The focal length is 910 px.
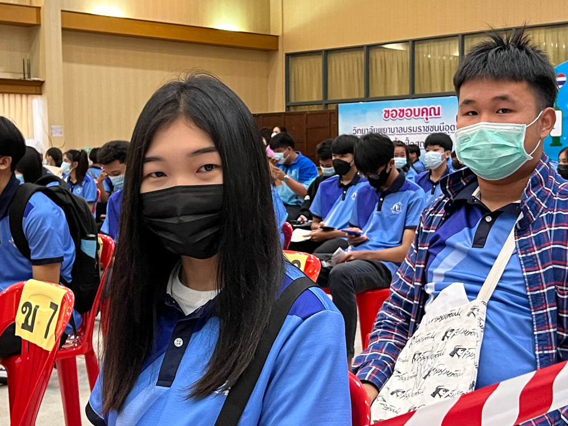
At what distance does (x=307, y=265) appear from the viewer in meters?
3.73

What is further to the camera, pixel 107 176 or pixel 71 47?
pixel 71 47

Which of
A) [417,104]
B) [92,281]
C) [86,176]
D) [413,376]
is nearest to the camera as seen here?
[413,376]

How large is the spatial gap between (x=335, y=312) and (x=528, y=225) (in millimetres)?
833

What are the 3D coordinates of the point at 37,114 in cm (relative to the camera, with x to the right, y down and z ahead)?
(-430, -172, 1561)

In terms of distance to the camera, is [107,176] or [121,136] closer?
[107,176]

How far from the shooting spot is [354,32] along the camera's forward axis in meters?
18.0

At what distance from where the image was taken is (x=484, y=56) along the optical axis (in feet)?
7.37

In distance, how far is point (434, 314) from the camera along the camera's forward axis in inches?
81.1

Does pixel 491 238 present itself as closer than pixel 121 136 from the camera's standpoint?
Yes

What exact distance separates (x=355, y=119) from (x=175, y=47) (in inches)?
171

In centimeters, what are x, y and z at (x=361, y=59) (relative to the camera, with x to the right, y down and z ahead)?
(146, -294, 1791)

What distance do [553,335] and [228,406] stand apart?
94 centimetres

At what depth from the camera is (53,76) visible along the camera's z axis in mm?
15527

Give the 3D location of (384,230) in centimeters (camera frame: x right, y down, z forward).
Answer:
(60, 11, 562)

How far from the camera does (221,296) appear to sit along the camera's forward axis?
1360mm

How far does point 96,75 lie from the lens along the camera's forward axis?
54.6 ft

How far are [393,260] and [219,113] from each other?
4.02 meters

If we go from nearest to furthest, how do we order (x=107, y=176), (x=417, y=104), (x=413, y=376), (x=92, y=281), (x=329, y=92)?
(x=413, y=376), (x=92, y=281), (x=107, y=176), (x=417, y=104), (x=329, y=92)

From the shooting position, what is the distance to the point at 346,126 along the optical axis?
53.2 ft

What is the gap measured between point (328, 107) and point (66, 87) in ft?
17.3

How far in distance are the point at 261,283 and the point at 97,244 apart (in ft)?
8.99

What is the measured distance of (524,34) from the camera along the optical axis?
90.9 inches
